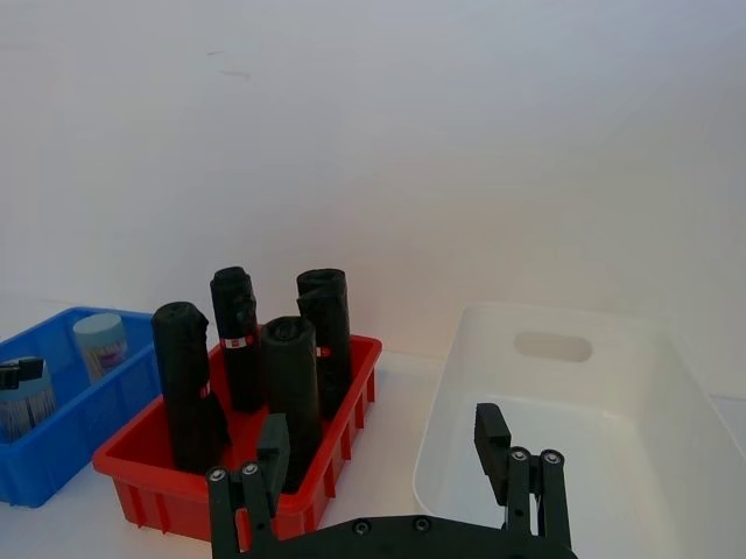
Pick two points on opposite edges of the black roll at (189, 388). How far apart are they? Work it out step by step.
Actual size ≈ 3.7 cm
Endpoints: (163, 392), (209, 385)
Apparent size = sqrt((209 - 163)^2 + (392 - 385)^2) = 47 px
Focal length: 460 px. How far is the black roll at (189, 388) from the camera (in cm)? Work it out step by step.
Depth = focal length * actual size / apparent size = 460 * 3.7 / 47 = 36.2 cm
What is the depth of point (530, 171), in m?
0.49
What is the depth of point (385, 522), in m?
0.10
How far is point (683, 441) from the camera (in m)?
0.35
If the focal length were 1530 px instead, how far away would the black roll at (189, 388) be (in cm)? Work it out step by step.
Depth = focal length * actual size / apparent size = 1530 * 3.7 / 47 = 120.4 cm
